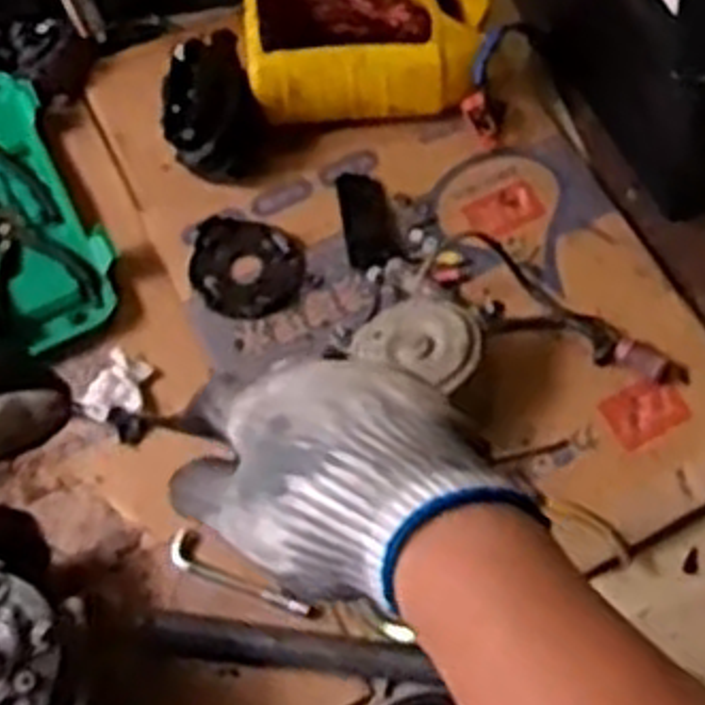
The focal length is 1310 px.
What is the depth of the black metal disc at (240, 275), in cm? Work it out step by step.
Opposite edges: (187, 268), (306, 268)
Real span ~ 10.2 cm
Span in pixels = 306 - 187 = 119 px
Distance = focal length * real span / span in pixels = 1310 * 10.2 / 119 = 112.3 cm
